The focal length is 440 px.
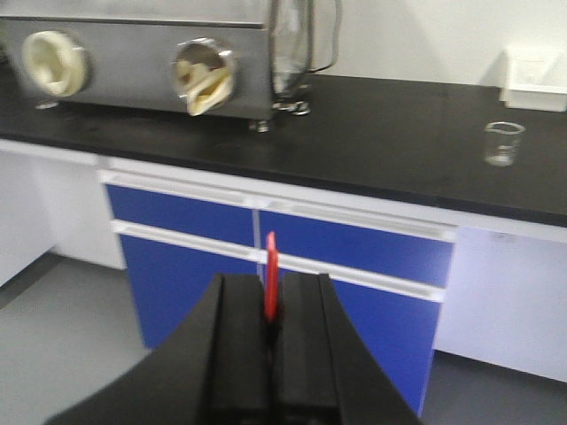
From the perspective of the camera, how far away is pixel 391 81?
4.357ft

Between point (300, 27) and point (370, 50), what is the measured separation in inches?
11.96

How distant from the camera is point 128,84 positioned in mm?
1031

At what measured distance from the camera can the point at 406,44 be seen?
1.31 m

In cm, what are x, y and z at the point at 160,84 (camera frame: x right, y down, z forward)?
(-25.6, -24.7, 100.5)

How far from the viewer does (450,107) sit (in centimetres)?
111.2

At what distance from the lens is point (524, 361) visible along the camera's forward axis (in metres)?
1.26

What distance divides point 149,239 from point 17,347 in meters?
0.73

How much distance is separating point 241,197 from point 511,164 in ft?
1.71

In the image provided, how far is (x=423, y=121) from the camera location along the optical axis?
1.03m

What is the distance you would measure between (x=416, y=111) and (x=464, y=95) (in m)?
0.20

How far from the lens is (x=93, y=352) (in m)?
1.39

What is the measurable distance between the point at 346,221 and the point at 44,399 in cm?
103.4

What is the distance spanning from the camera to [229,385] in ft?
0.26

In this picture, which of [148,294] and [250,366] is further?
[148,294]

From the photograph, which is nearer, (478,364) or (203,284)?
(203,284)

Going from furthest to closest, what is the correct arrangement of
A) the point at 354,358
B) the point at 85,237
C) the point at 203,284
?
1. the point at 85,237
2. the point at 203,284
3. the point at 354,358

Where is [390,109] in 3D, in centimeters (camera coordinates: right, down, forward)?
(29.8, -21.0, 111.0)

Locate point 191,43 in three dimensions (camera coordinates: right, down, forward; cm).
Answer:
(-16.7, -30.8, 90.9)

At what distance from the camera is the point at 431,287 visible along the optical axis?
33.38 inches

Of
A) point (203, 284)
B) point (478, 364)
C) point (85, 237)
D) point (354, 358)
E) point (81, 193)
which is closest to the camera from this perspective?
point (354, 358)

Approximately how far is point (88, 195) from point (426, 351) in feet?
3.97

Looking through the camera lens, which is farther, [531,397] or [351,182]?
[531,397]
